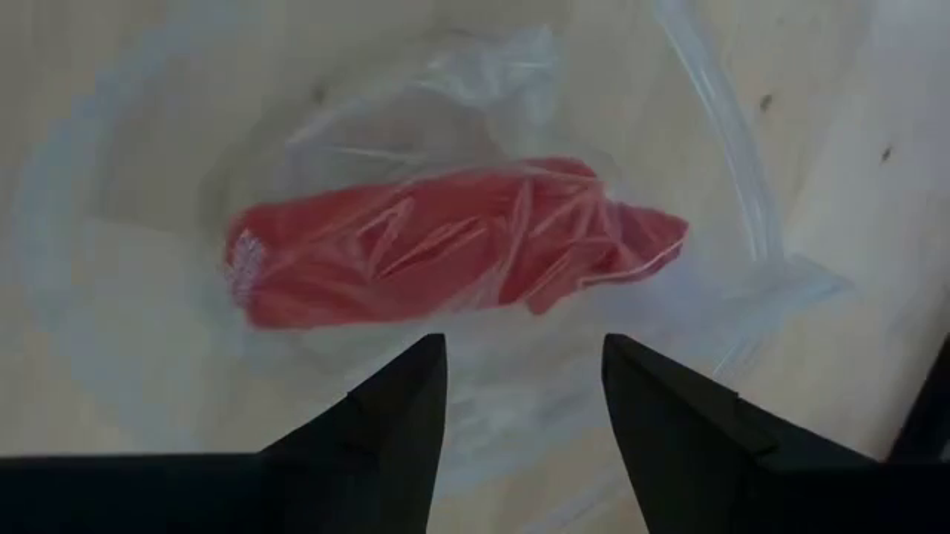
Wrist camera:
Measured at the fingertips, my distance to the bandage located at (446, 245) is 6.4 cm.
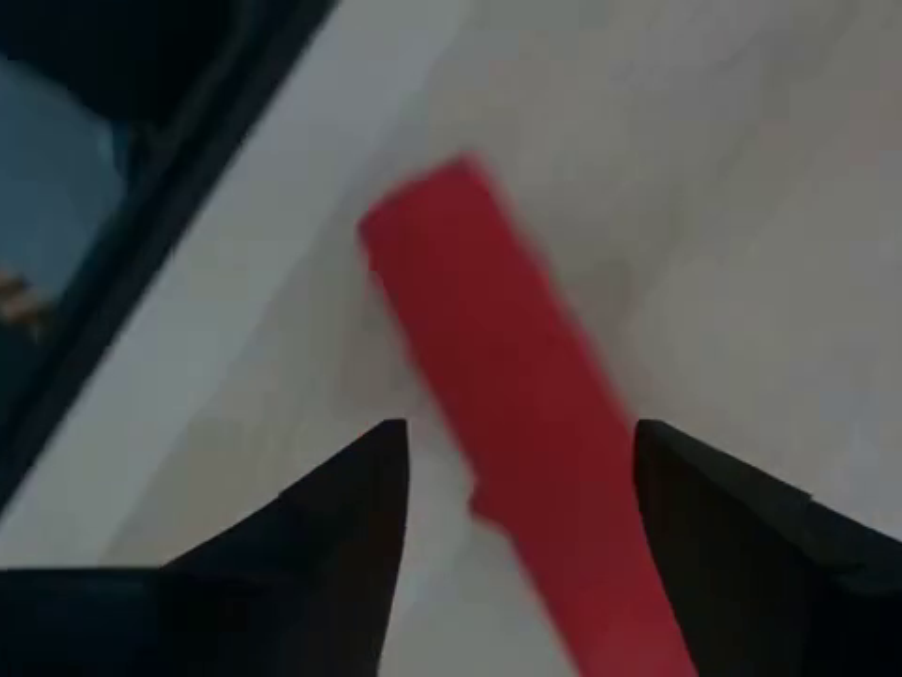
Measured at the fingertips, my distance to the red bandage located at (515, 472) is 4.0 cm.
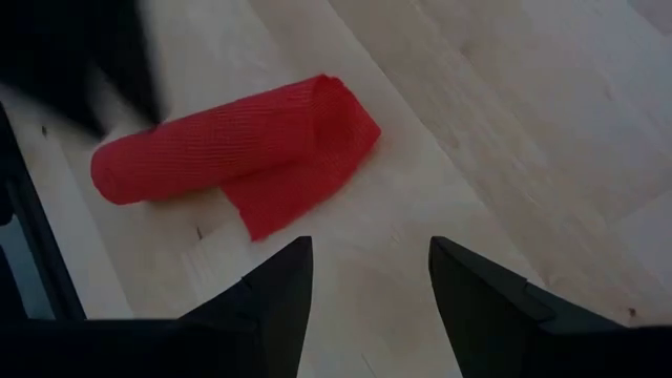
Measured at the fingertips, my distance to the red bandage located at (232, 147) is 10.8 cm.
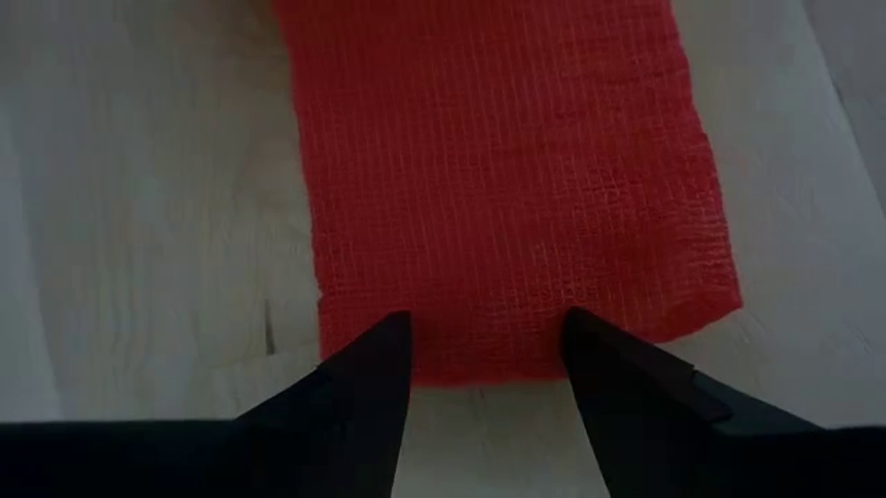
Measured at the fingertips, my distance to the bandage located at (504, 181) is 3.5 cm.
